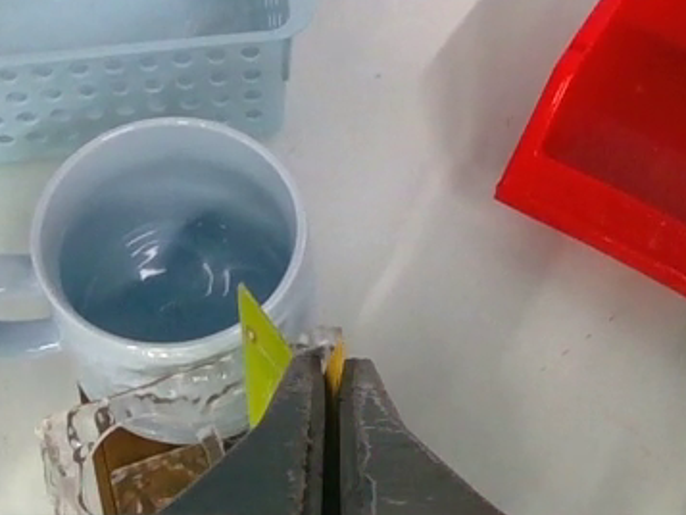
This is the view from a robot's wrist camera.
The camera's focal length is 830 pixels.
Q1. Please identify which of the spot at (321, 490) and the spot at (508, 293) is nearest the camera.
A1. the spot at (321, 490)

Q2. What is the depth value of the spot at (667, 429), in cm?
A2. about 37.5 centimetres

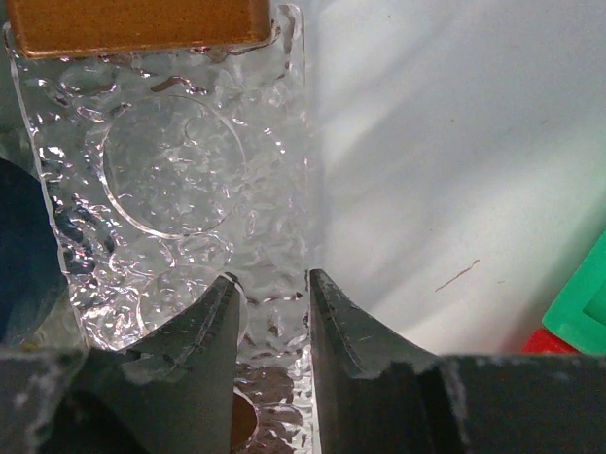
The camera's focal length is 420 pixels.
Q3. Please identify which of the spot at (216, 392) and the spot at (252, 254) is nearest the camera.
A3. the spot at (216, 392)

Q4. What is the depth value of the spot at (401, 242), in cm?
A4. about 19.9 centimetres

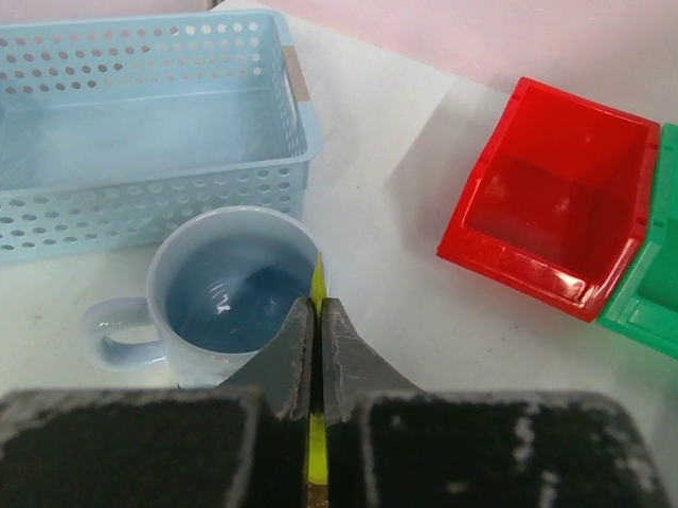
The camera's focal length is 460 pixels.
Q5. What is the depth value of the spot at (573, 259), in cm?
A5. about 38.6 centimetres

